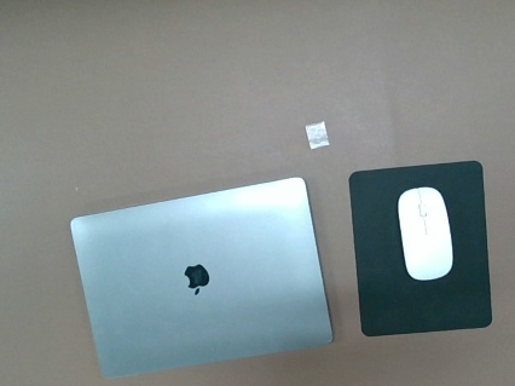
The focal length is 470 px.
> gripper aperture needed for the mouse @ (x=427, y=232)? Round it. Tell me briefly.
About 2 inches, judging by the image.
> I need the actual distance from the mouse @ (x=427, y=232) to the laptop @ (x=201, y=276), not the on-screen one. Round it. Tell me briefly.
Approximately 11 inches.
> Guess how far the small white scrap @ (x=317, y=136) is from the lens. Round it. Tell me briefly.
Somewhere near 23 inches.
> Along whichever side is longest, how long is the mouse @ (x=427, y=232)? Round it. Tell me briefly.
5 inches, roughly.
